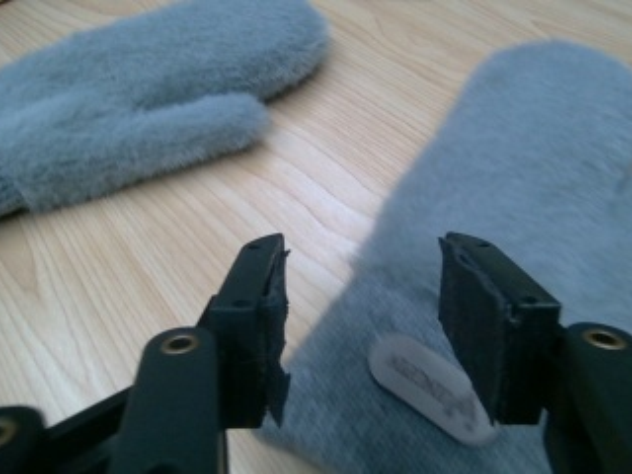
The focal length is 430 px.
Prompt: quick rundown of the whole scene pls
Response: Two fuzzy grey mittens are lying on a light wood-grain surface. The one on the right has an oval grey patch on its cuff, and black gripper fingers reach in from the bottom of the frame.

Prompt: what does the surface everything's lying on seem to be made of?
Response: Light wood or wood-look laminate

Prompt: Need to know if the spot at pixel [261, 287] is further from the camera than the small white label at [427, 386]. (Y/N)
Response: N

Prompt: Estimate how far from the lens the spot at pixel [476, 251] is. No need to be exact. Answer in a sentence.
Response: The z-distance from the camera to the spot at pixel [476, 251] is 9 centimeters.

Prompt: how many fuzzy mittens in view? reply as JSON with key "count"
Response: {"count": 2}

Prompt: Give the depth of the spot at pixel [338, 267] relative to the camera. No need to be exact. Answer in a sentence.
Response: The range from the camera to the spot at pixel [338, 267] is 17 centimeters.

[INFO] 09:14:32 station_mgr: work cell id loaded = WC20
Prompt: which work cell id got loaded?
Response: The loaded work cell id is WC20.

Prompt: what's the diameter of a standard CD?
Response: 120 mm

